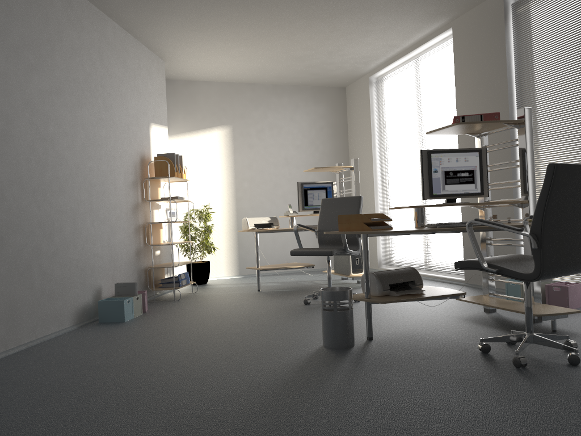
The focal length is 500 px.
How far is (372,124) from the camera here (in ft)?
24.9

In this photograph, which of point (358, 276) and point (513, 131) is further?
point (358, 276)

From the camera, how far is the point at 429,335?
3430 millimetres

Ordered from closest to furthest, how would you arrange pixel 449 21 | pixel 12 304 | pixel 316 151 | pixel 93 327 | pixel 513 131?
pixel 12 304 < pixel 93 327 < pixel 513 131 < pixel 449 21 < pixel 316 151

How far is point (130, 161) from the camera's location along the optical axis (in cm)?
549

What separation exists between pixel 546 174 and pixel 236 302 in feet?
11.5

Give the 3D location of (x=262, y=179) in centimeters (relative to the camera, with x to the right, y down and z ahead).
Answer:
(-43, -61, 785)

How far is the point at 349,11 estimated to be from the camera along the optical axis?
5289mm

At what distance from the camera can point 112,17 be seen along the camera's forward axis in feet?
16.9

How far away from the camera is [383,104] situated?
24.3ft

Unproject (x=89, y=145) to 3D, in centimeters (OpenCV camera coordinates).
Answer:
(-186, -68, 466)

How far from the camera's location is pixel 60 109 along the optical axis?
167 inches

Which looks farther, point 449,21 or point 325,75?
point 325,75

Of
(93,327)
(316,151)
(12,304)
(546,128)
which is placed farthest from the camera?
(316,151)

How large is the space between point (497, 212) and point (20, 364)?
4.41 m

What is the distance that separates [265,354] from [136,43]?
13.8 feet

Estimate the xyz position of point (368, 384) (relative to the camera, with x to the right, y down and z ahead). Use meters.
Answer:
(0.38, 0.82, 2.48)

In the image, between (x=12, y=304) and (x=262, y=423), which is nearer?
(x=262, y=423)

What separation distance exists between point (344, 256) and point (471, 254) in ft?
4.78

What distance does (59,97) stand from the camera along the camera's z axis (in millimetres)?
4223

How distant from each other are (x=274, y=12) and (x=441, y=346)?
3763 millimetres

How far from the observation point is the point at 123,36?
5456 millimetres

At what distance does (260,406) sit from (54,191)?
2.76 metres
